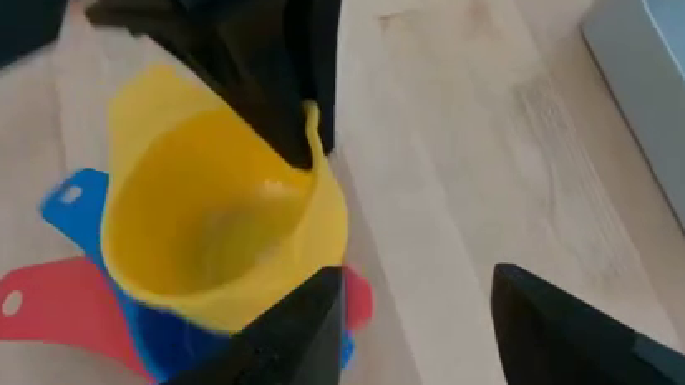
Prompt: If columns are counted from the image's left edge, is the yellow cup near (223, 229)'s column number minus the handle near (60, 287)'s negative or positive?
Response: positive

Prompt: In top-left-origin pixel coordinates, would checking whether the y of the yellow cup near (223, 229) is below the y of the handle near (60, 287) numerically return true?
Response: yes

Prompt: In a left-right mirrored copy of this photo, which side shows the yellow cup near (223, 229), left or right?
Response: right

Prompt: If a waterline drawn on the image rose steadily from its bottom edge, which of the yellow cup near (223, 229) or the handle near (60, 287) would it reach last?
Response: the yellow cup

